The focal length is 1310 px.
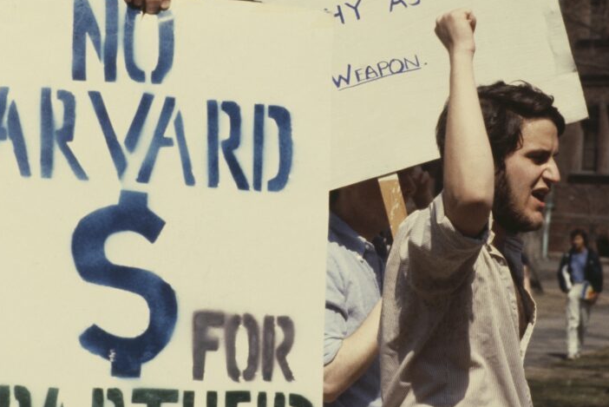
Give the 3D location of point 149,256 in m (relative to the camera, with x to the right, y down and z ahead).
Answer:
(-0.28, 0.10, 2.41)

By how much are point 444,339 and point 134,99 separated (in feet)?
2.60

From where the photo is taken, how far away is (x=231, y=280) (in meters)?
2.43

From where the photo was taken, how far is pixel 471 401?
2.63 m

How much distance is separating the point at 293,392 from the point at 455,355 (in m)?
0.39

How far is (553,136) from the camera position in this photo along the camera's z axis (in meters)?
2.82

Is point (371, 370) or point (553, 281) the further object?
point (553, 281)

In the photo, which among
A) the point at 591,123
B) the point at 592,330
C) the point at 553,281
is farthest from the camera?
the point at 591,123

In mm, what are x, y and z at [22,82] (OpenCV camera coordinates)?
(-513, -220, 2398)

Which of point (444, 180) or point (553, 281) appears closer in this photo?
point (444, 180)

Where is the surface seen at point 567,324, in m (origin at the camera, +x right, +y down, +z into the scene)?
(3.09, 1.42, 15.29)

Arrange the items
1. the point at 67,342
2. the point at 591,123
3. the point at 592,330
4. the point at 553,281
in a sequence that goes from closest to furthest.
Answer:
the point at 67,342, the point at 592,330, the point at 553,281, the point at 591,123

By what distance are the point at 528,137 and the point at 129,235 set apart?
0.91m

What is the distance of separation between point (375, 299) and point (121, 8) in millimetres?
1104

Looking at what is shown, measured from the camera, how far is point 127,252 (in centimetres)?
240

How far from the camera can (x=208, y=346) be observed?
243 cm

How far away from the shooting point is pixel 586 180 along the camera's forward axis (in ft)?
129

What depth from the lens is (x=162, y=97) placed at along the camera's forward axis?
2.46 meters

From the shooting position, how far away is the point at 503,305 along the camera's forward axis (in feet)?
8.76

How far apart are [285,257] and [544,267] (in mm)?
33351

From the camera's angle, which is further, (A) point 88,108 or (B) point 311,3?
(B) point 311,3

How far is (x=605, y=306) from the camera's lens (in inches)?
933

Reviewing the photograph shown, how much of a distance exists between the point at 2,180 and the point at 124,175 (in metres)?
0.22
